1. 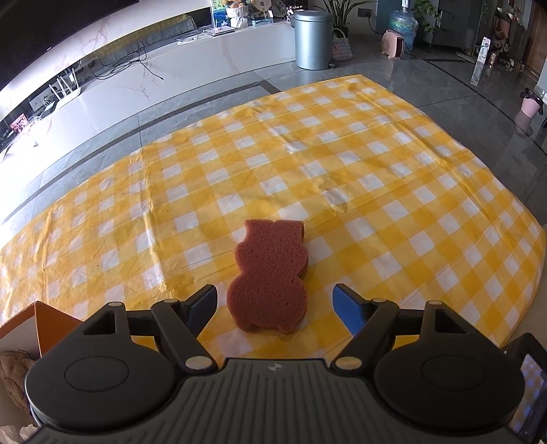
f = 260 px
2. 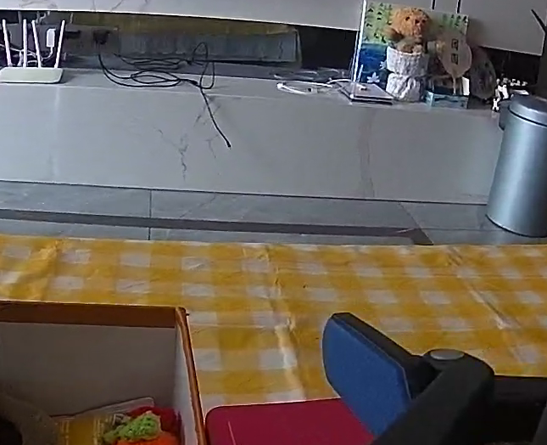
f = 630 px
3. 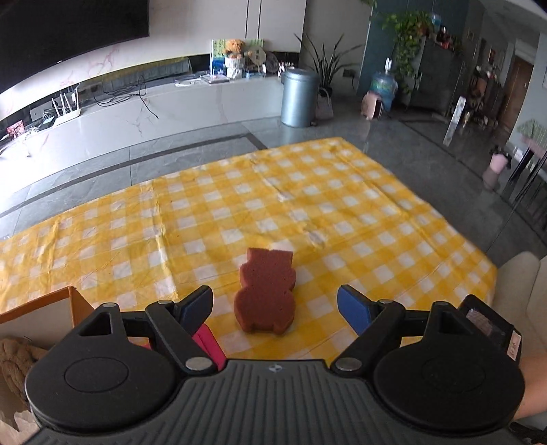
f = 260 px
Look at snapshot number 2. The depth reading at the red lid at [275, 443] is 10.9 inches.
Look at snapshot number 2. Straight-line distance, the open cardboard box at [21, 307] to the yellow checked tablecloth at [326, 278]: 14.4 inches.
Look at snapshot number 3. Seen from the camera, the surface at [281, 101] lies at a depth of 66.6 inches.
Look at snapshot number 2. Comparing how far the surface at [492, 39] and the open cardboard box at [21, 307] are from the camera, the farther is the surface at [492, 39].
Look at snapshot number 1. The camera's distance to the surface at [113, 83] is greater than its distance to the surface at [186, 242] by 29.3 inches.
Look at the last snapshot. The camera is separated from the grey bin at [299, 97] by 59.4 inches.
